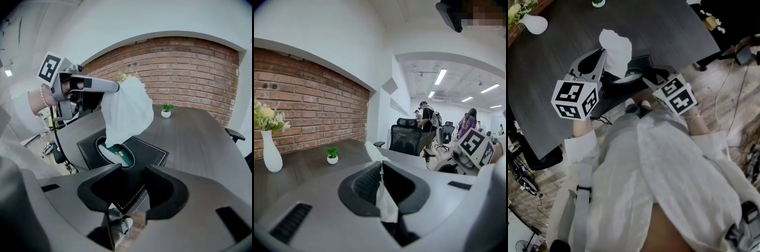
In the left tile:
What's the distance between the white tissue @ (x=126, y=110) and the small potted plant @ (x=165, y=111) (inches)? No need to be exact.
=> Around 15 inches.
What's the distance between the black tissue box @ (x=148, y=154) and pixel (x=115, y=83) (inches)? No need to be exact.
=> Around 6 inches.
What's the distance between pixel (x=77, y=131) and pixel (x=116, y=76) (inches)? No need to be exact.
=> Around 28 inches.
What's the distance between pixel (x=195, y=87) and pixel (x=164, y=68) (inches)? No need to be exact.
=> Around 13 inches.
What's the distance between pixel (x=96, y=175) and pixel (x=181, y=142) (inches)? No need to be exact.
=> Around 13 inches.
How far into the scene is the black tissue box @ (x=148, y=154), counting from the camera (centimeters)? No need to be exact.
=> Around 14 centimeters.
